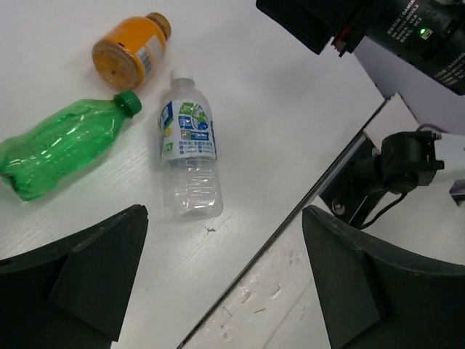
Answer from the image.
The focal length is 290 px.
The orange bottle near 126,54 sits 246 millimeters from the gripper's fingertips.
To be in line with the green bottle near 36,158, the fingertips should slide 180 millimeters to the left.
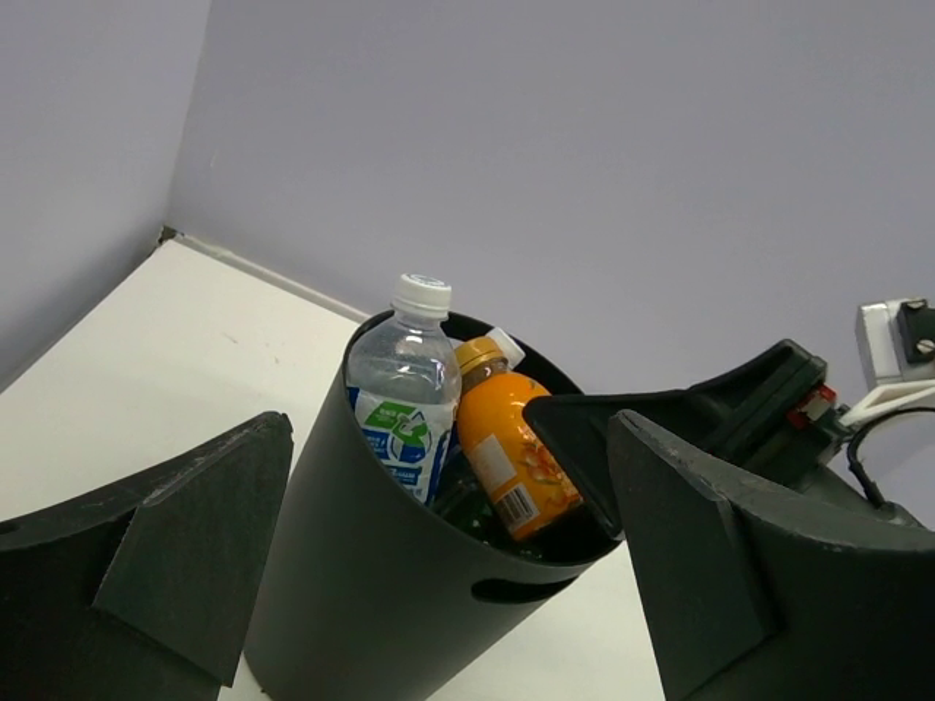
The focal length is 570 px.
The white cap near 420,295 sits 159 millimeters from the gripper's fingertips.
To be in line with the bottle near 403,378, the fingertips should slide 29 millimeters to the left.
